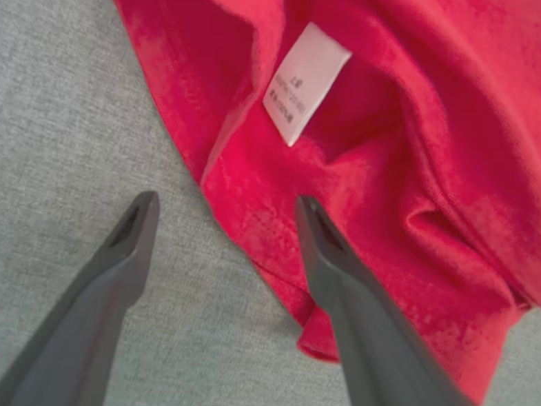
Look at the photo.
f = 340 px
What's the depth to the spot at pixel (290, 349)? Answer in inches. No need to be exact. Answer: 5
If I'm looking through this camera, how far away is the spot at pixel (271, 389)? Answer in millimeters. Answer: 133
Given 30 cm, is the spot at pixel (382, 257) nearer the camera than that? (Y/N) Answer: Y
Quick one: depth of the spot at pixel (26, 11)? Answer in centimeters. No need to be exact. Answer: 9
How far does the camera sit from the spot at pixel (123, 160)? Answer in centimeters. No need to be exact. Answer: 10
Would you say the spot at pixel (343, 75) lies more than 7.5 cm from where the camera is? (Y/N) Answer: Y
